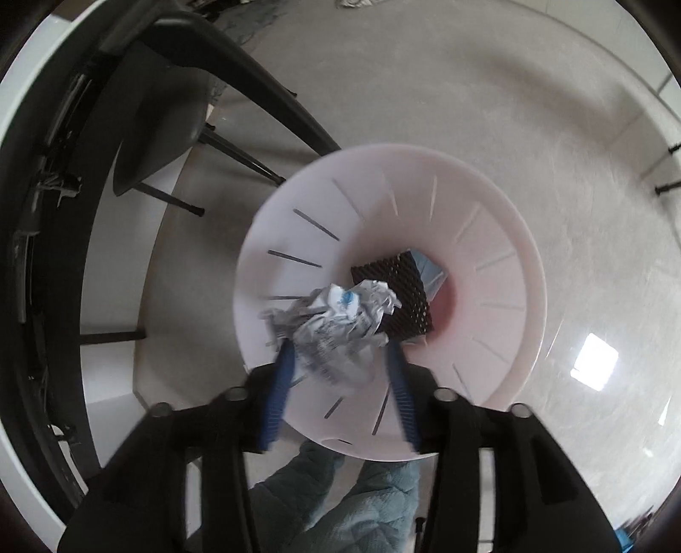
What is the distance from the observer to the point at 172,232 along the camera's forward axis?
1021 millimetres

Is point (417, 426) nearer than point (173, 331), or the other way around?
point (417, 426)

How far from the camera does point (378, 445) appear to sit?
0.189m

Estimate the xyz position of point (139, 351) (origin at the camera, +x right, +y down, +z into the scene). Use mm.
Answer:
(-1117, 400, 1110)

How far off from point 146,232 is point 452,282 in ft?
4.250

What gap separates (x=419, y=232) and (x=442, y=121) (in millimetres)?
585

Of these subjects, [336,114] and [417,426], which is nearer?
[417,426]

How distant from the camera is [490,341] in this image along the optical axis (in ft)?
0.750

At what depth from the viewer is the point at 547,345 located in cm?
55.3

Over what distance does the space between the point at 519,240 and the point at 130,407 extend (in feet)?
5.927

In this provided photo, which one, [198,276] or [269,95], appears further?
[198,276]

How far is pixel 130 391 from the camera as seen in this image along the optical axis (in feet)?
3.638

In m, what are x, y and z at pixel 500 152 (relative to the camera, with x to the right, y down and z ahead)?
(0.481, -0.380, 0.607)

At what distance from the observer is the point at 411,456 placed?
16.6 centimetres

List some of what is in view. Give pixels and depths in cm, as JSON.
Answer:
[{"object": "white slotted waste bin", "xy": [490, 255], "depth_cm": 22.1}, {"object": "dark chair", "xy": [162, 128], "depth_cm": 39.7}]

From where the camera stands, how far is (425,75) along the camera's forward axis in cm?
67.8

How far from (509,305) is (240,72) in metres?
0.484

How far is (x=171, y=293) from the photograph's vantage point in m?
1.005
